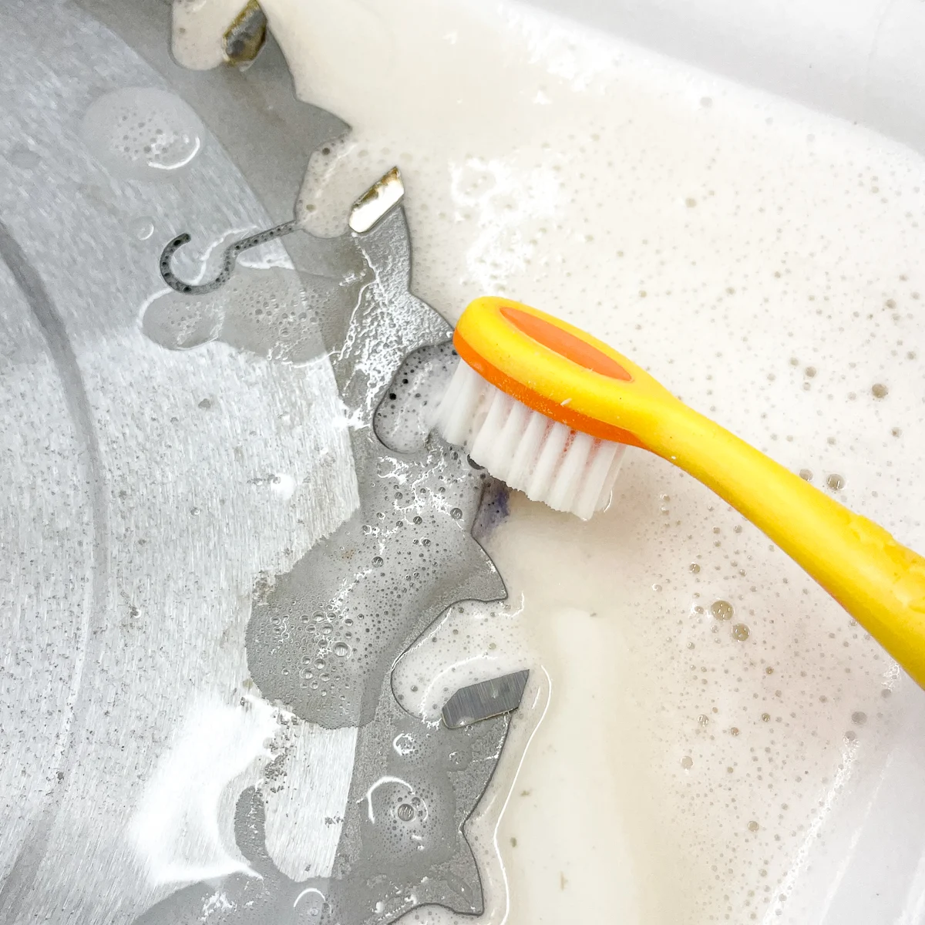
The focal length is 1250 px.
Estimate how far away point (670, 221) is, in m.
0.16
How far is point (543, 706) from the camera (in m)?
0.15
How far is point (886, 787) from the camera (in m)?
0.15
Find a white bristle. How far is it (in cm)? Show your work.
Location: (527, 447)
Edges: (444, 397), (609, 493)
Span in the image = sqrt((609 - 444)^2 + (493 - 397)^2) = 191 px
Actual span: about 2.2 cm
Depth = focal length * actual span / span in the image = 1250 * 2.2 / 191 = 14.4 cm
